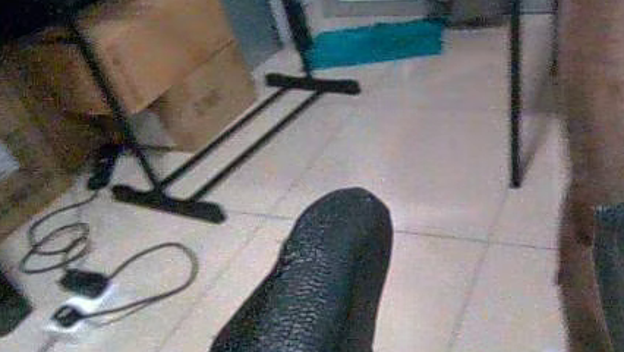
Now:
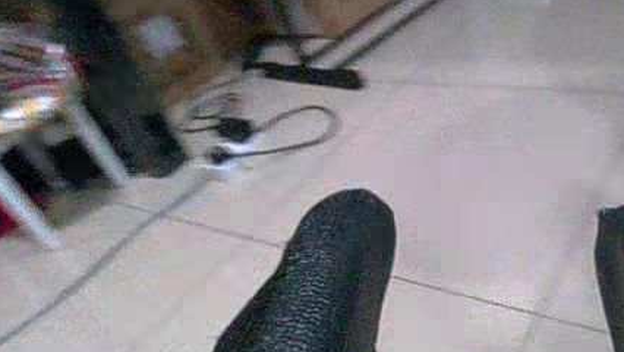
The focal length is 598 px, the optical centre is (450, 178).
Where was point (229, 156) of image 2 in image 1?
[78, 316]
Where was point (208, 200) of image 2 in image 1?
out of view
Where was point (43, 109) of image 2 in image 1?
out of view
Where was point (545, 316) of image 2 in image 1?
out of view
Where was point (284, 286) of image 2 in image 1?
on the gripper
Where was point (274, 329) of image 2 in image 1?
on the gripper
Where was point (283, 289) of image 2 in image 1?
on the gripper
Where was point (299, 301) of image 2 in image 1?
on the gripper
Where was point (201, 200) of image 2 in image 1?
out of view
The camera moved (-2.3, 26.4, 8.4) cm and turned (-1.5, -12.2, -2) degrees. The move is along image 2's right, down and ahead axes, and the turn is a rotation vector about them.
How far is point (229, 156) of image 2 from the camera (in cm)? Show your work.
Match in image 1: (78, 316)
Lens distortion: small
Without the rotation = (78, 316) rotated by (1.5, 12.2, 2) degrees = (234, 277)
Shift in y = 277 - 156 = 121 px
Pixels from centre = 277 - 178 = 99 px
Depth = (focal length * move down - pixels from centre * move ahead) / shift = (598 * 26.4 - 99 * 8.4) / 121 = (15787.2 - 831.6) / 121 = 14955.6 / 121 = 123.6 cm
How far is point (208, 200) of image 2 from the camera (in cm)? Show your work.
Match in image 1: out of view, so can't triangulate
Depth: about 117.5 cm
